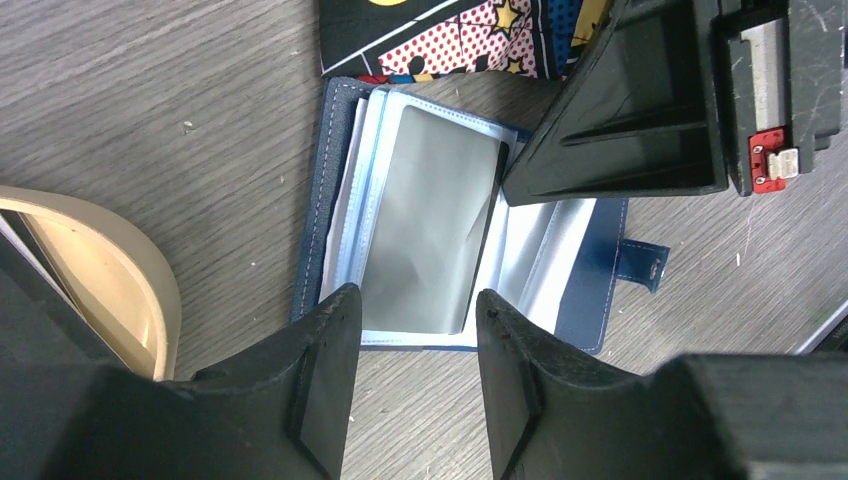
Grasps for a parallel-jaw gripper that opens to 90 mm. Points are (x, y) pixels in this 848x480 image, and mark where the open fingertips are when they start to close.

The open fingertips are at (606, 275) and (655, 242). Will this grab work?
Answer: Yes

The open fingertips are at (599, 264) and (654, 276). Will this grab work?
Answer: Yes

